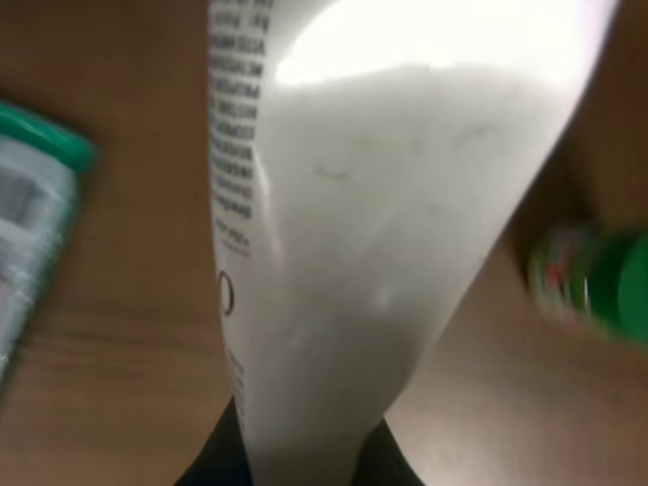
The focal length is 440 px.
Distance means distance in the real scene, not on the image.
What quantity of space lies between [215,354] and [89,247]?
0.110 meters

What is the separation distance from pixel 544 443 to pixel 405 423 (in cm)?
10.8

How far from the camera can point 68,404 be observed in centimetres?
28.4

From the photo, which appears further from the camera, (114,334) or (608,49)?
(608,49)

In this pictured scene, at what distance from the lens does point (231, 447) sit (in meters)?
0.063

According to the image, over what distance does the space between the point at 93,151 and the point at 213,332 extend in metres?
0.145

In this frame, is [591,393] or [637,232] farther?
[591,393]

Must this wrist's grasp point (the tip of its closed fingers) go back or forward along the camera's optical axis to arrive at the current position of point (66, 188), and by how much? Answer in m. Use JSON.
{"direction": "forward", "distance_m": 0.169}

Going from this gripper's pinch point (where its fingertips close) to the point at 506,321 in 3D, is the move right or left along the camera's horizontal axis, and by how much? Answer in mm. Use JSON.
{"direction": "right", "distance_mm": 139}

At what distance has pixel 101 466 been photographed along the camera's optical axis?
11.41 inches

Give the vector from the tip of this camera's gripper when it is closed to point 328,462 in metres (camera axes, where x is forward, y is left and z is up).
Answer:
(-0.034, -0.007, 0.004)

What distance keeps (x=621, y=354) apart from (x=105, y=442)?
379 mm

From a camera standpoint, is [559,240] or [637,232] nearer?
[637,232]

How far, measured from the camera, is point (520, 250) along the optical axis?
0.325 metres

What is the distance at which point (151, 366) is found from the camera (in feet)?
0.955

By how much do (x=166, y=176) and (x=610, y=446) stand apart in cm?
38.1

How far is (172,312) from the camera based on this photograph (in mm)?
291

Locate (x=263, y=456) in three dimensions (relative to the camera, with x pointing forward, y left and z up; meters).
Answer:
(0.061, 0.009, -0.030)

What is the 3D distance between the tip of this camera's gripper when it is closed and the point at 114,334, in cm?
23.6

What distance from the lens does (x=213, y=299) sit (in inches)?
11.61

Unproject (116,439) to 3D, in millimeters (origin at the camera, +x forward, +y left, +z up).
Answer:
(290, 142, -135)

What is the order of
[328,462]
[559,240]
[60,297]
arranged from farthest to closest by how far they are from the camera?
[559,240] → [60,297] → [328,462]

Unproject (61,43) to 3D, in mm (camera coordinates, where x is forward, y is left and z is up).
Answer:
(273, 172, 130)

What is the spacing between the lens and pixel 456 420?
324 mm

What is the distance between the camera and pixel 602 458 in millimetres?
342

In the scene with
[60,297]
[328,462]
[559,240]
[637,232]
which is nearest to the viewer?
[328,462]

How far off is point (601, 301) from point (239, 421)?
254 millimetres
